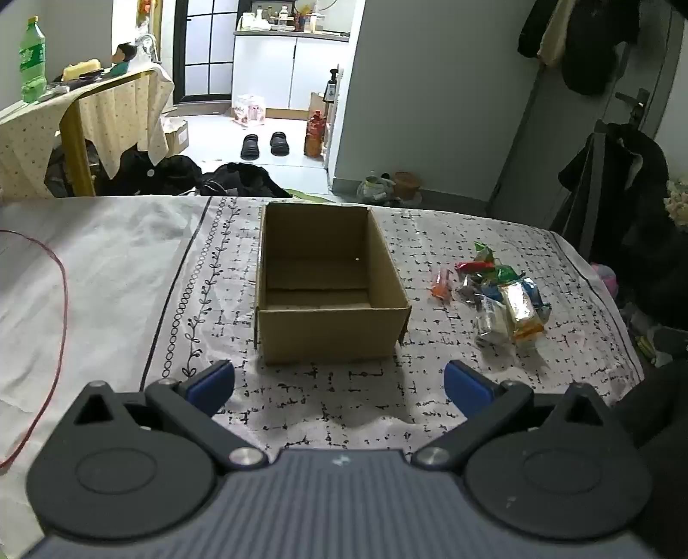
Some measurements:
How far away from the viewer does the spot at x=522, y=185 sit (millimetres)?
About 1392 mm from the camera.
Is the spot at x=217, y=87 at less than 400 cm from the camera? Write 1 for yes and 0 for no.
1
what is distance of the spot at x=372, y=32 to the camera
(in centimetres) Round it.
I'd estimate 104 cm.
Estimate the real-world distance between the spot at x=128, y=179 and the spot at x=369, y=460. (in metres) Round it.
The distance is about 1.48 m.
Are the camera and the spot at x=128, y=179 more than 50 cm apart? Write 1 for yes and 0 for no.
1
